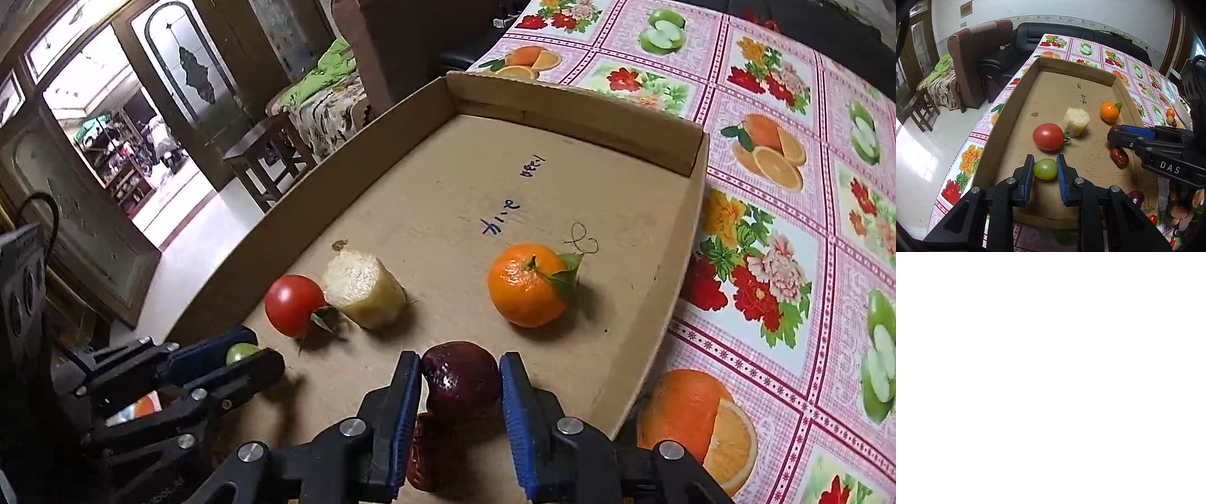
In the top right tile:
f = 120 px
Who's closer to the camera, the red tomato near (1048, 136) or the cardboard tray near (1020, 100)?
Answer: the red tomato
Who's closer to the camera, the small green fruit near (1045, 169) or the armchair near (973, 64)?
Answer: the small green fruit
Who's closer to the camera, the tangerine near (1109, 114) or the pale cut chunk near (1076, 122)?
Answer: the pale cut chunk
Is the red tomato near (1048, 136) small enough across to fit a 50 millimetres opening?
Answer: yes
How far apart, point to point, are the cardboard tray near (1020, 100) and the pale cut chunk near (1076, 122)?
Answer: ~4 inches
